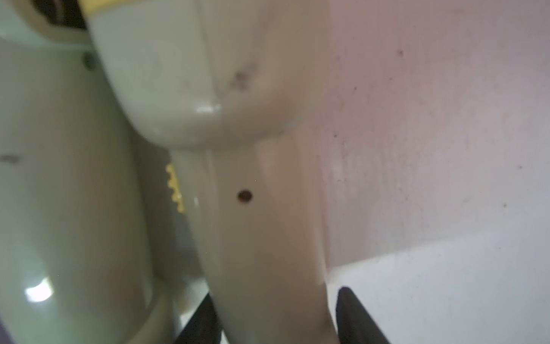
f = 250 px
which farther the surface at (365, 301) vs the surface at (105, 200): The surface at (365, 301)
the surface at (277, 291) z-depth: 7.1 cm
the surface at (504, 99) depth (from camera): 8.7 cm
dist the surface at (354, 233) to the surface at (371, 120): 4.5 cm
